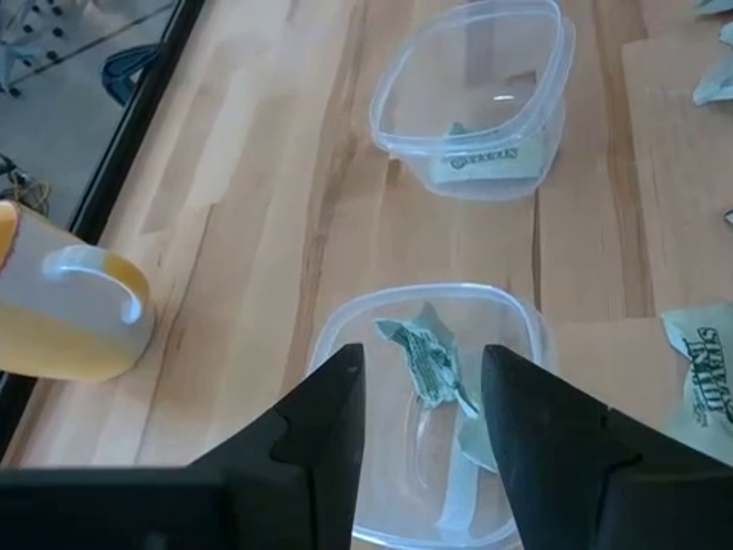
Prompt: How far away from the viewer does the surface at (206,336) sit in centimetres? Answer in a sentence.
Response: Seen from the camera, the surface at (206,336) lies at a depth of 30.1 centimetres.

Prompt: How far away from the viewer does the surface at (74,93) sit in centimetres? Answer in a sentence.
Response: Seen from the camera, the surface at (74,93) lies at a depth of 311.1 centimetres.

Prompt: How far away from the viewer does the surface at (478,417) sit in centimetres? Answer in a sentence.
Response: Seen from the camera, the surface at (478,417) lies at a depth of 20.0 centimetres.

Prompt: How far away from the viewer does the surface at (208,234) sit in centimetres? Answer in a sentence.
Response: Seen from the camera, the surface at (208,234) lies at a depth of 34.9 centimetres.

